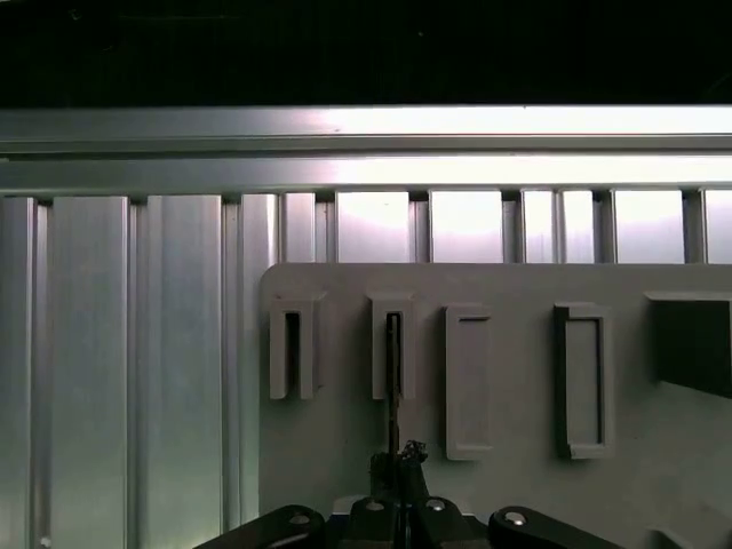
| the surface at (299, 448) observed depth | 18 cm |
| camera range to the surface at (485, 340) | 18 cm |
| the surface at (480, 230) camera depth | 19 cm |
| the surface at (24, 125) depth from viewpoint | 19 cm |
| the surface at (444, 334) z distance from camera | 18 cm |
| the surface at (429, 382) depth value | 18 cm |
